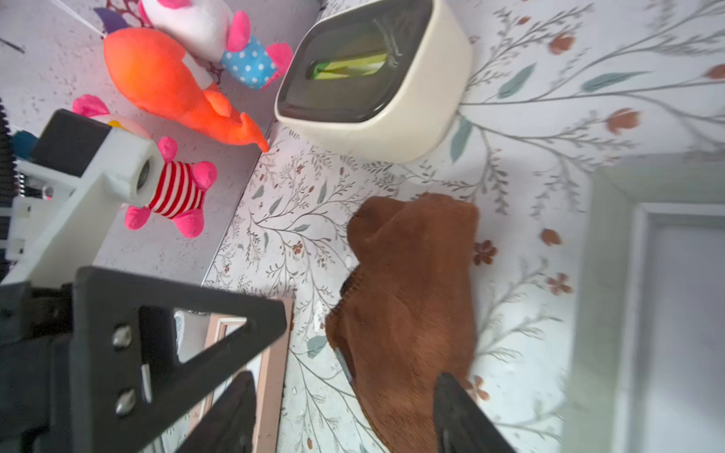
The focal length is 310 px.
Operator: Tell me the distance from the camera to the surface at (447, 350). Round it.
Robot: about 18 cm
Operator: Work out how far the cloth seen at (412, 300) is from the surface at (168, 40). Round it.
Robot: about 42 cm
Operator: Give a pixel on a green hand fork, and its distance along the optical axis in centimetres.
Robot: I can't see the green hand fork here.
